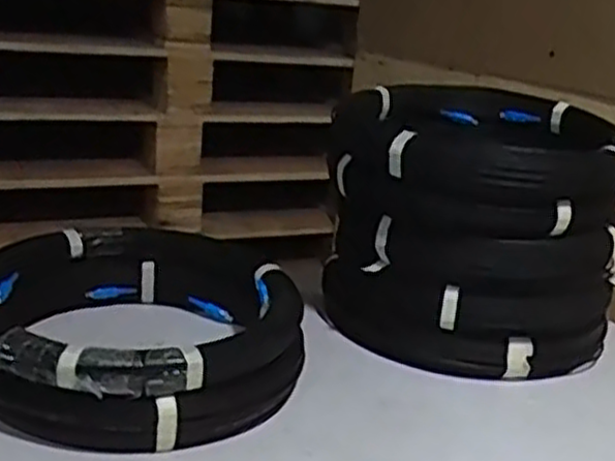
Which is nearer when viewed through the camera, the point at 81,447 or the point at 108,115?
the point at 81,447

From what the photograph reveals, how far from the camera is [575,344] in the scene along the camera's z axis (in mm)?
802

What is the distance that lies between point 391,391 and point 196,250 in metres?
0.257

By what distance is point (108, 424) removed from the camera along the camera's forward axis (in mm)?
594

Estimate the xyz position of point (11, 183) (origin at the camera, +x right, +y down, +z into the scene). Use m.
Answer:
(-0.481, -0.077, 1.299)

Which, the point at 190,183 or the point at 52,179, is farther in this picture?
the point at 190,183

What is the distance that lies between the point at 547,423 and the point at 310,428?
218mm

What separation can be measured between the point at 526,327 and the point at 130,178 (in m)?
0.860

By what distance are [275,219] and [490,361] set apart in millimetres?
945

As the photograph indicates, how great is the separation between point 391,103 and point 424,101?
0.164 feet

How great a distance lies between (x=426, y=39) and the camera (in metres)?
1.448

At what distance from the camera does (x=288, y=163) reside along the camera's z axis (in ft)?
5.380

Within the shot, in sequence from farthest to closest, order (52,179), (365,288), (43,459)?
(52,179), (365,288), (43,459)

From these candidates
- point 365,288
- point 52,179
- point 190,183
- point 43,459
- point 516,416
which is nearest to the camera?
point 43,459

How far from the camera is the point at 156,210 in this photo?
1.512m

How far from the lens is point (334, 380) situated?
755mm

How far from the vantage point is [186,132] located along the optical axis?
1460mm

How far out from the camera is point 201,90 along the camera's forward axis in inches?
56.80

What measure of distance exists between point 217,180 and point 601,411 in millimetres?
968

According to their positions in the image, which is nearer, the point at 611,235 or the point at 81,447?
the point at 81,447

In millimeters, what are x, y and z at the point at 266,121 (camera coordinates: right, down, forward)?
(-80, -210, 1537)

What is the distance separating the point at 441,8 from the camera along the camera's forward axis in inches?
55.66

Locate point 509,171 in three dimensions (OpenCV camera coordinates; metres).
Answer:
(0.180, -0.053, 0.710)
